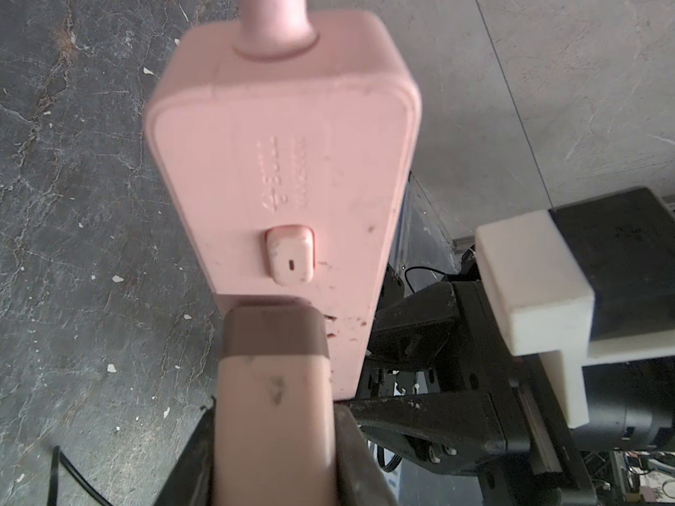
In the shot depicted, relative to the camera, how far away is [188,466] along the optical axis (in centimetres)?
7.3

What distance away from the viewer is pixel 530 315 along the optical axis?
0.104m

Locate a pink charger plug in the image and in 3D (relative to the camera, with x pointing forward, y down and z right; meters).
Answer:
[275, 450], at (0.071, 0.037, -0.013)

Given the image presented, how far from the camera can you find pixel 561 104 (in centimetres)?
52.7

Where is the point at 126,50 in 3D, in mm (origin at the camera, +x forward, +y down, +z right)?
(229, -140, -155)

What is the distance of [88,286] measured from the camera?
18.7 centimetres

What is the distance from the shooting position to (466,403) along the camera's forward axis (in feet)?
0.523

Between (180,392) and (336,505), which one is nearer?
(336,505)

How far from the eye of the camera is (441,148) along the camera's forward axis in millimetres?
609

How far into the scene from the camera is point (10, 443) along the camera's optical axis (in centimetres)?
15.0

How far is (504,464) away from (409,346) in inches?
2.21

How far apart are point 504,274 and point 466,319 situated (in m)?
0.072

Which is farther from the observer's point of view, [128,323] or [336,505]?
[128,323]

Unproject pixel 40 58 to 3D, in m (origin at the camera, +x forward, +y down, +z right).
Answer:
(0.180, -0.111, -0.180)

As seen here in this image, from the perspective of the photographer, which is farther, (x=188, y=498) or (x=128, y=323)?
(x=128, y=323)

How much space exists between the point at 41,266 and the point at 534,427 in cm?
24.4

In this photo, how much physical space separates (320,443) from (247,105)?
0.061 m

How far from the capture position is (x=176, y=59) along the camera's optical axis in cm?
5.0
